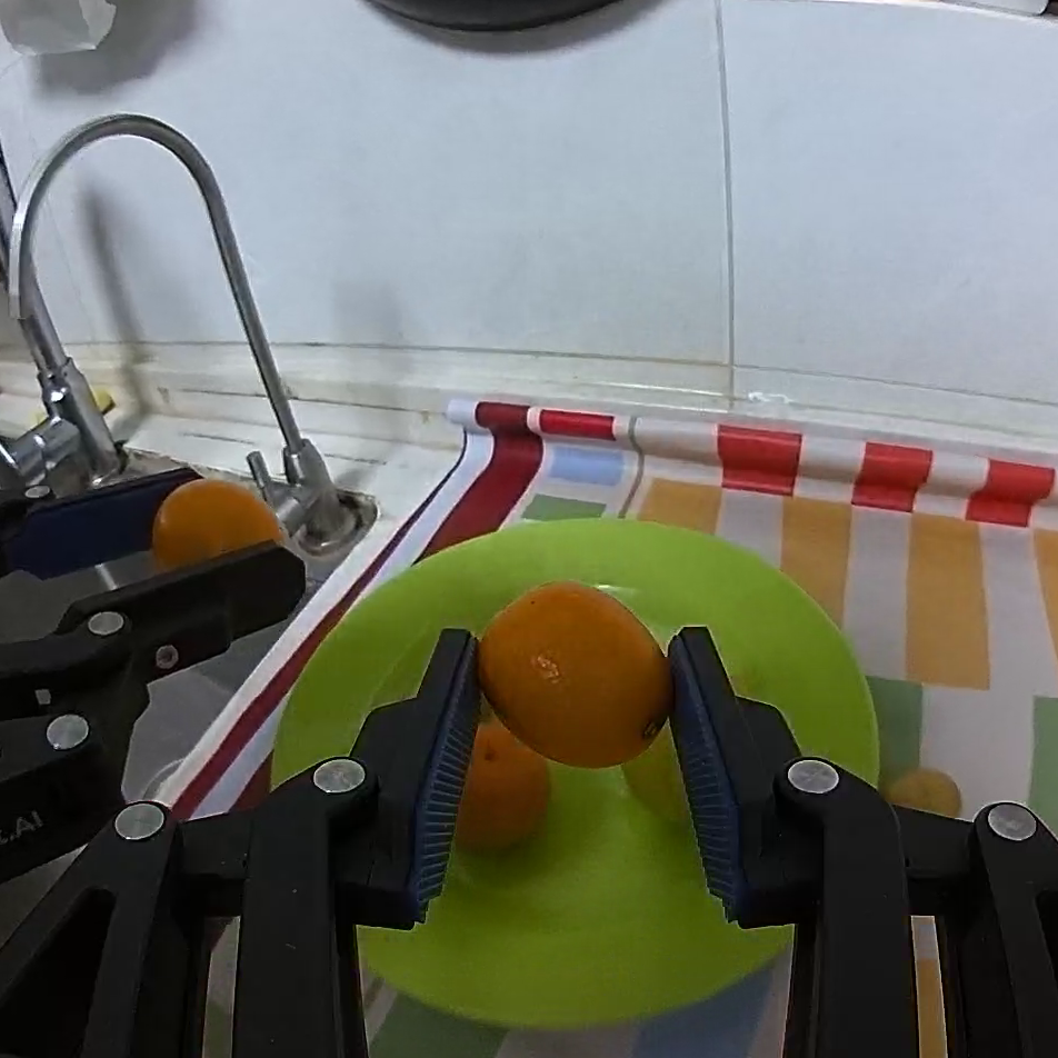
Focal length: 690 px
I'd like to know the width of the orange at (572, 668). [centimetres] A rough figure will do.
Just about 3 centimetres.
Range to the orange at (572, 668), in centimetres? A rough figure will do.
11 centimetres or so.
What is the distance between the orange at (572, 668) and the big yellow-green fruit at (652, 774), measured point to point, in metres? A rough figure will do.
approx 0.11 metres
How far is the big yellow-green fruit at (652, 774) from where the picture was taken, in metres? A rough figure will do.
It's 0.19 metres away.
